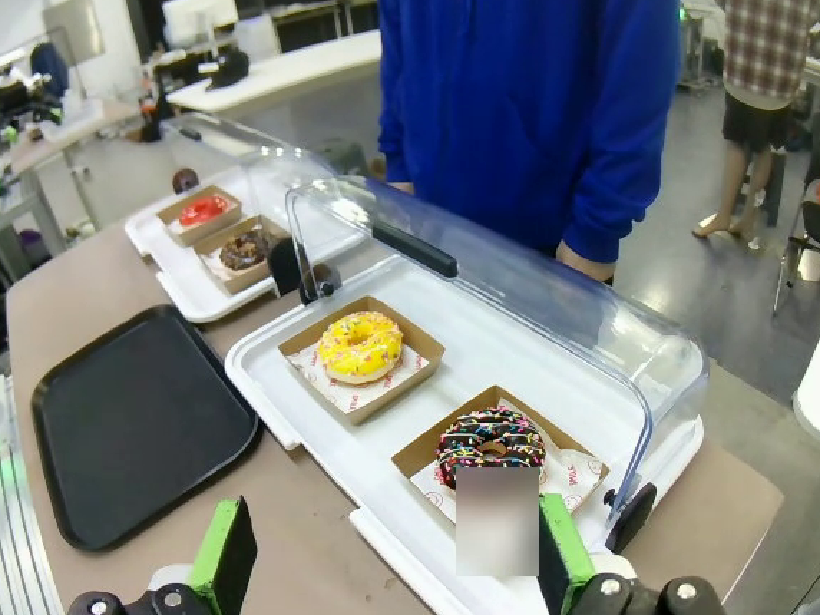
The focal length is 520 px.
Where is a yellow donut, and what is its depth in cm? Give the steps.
Location: (360, 347)
Edge pixels: (324, 364), (399, 331)
Size in the image = sqrt((399 - 324)^2 + (364 - 331)^2) = 82 px
Actual size: about 8.8 cm
Depth = focal length * actual size / size in the image = 520 * 8.8 / 82 = 55.8 cm
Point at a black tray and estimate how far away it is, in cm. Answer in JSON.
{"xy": [141, 419], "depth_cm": 54.8}
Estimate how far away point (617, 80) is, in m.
0.492
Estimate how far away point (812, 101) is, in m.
1.678
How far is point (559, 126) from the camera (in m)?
0.567
